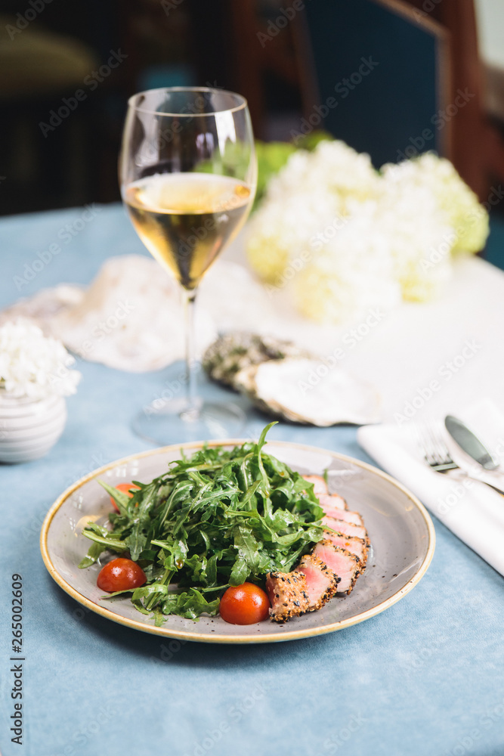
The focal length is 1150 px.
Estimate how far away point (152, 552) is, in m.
0.650
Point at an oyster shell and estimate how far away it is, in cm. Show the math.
Position in the image: (309, 392)
Endpoints: (233, 377), (378, 407)
Size in pixels = √((378 − 233)² + (407 − 377)²) = 148 px
Physical size ≈ 11.4 cm
Distance = focal length × physical size / size in pixels = 1150 × 11.4 / 148 = 88.6 cm
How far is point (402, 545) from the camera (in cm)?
67.0
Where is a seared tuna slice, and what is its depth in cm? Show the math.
Position in the image: (317, 580)
Endpoints: (310, 554), (323, 605)
Size in pixels = √((323 − 310)² + (605 − 554)²) = 53 px
Physical size ≈ 2.9 cm
Distance = focal length × physical size / size in pixels = 1150 × 2.9 / 53 = 62.9 cm
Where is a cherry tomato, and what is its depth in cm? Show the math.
Position in the image: (244, 605)
Endpoints: (219, 607), (269, 602)
Size in pixels = √((269 − 219)² + (607 − 602)²) = 50 px
Physical size ≈ 2.7 cm
Distance = focal length × physical size / size in pixels = 1150 × 2.7 / 50 = 62.1 cm
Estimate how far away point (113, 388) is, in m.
0.935
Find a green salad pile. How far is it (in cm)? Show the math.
Position in the image: (210, 527)
Endpoints: (78, 565), (312, 491)
Size in pixels = √((312 − 78)² + (565 − 491)²) = 245 px
Physical size ≈ 13.9 cm
Distance = focal length × physical size / size in pixels = 1150 × 13.9 / 245 = 65.2 cm
